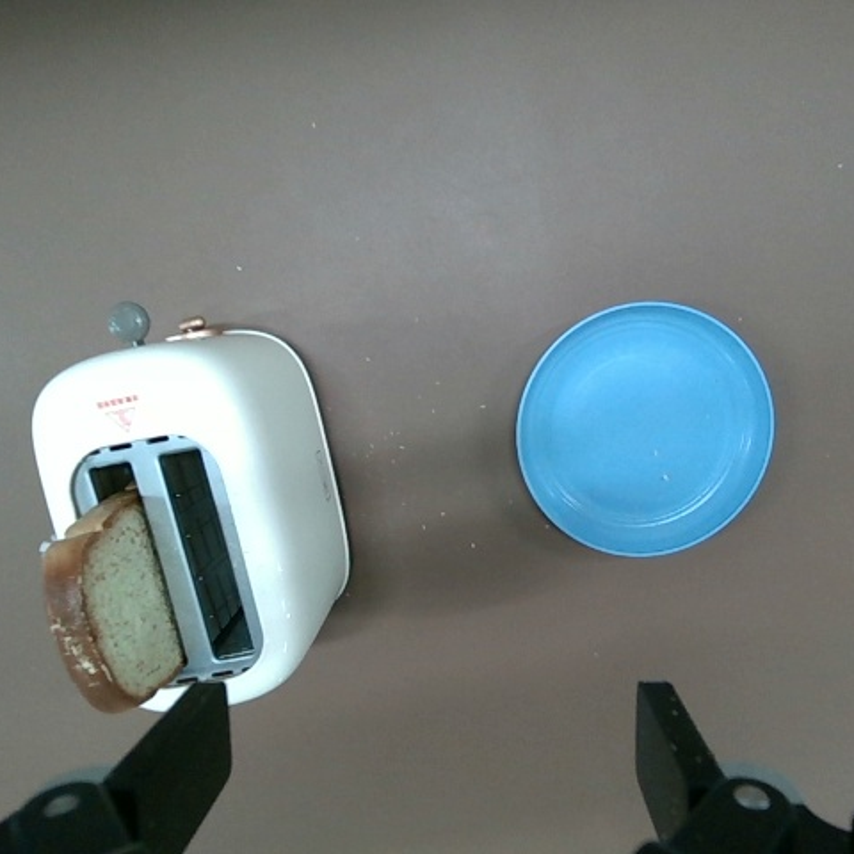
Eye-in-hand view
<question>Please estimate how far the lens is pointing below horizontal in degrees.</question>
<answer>80</answer>
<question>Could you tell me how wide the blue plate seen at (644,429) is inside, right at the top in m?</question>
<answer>0.187</answer>
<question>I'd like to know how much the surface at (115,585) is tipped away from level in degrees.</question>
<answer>88</answer>
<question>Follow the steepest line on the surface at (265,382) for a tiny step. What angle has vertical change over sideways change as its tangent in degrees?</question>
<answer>89</answer>
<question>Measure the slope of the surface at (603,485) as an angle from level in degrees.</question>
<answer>2</answer>
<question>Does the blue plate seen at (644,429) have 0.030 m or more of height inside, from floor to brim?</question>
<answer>No.</answer>
